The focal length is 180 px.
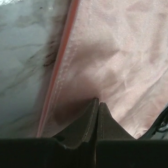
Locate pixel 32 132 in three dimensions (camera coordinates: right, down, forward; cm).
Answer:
(-3.2, 3.1, 11.9)

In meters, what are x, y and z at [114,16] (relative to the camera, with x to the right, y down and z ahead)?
(0.018, -0.039, 0.104)

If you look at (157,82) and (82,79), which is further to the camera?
(157,82)

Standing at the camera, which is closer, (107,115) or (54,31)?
(54,31)

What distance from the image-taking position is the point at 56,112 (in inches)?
4.67

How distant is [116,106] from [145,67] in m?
0.049

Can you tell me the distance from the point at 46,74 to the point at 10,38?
28 mm

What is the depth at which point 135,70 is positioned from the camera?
0.545ft

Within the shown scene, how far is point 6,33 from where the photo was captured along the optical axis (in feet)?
0.234

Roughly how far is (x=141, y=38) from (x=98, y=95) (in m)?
0.057

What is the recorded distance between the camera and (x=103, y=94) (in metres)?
0.147

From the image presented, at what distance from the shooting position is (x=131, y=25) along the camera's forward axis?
0.122 m

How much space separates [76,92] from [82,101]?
0.48 inches

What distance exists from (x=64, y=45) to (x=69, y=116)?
5.9 centimetres

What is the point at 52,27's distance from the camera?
0.272 ft

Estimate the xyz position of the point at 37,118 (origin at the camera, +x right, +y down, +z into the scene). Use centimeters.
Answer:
(-2.8, 2.1, 11.4)

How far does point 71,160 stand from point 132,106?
0.590 feet

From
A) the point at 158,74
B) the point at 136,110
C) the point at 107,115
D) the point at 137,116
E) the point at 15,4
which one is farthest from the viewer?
the point at 137,116

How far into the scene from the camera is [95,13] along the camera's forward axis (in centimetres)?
9.3

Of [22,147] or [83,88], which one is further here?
[83,88]

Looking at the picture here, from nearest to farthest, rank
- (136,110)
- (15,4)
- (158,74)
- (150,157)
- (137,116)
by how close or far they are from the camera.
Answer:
(150,157)
(15,4)
(158,74)
(136,110)
(137,116)

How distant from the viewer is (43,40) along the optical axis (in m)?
0.084

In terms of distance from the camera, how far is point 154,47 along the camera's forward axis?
164mm
